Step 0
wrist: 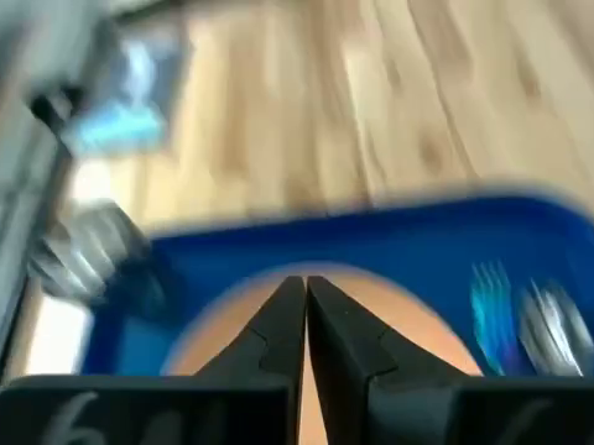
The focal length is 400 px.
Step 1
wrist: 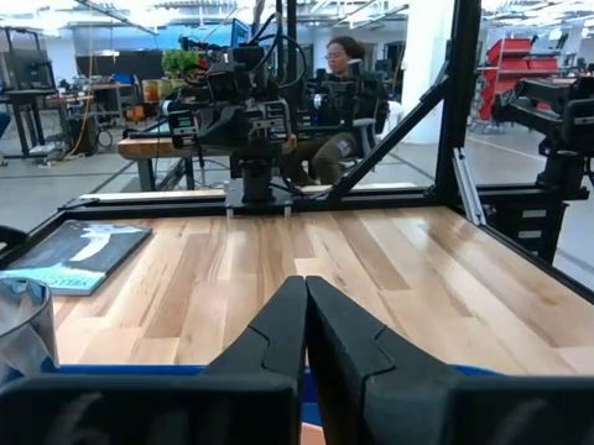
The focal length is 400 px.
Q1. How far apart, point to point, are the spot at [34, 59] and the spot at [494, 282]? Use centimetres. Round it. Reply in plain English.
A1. Around 572cm, point to point.

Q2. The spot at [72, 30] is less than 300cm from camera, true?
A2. no

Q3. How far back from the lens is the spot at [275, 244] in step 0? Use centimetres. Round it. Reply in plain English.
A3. Roughly 41cm.

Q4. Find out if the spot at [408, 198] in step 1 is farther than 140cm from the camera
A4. no

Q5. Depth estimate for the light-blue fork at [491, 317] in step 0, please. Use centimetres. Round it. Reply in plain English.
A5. 32cm.

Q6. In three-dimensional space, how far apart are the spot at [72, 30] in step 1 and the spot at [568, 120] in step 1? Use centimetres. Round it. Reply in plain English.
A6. Around 555cm.

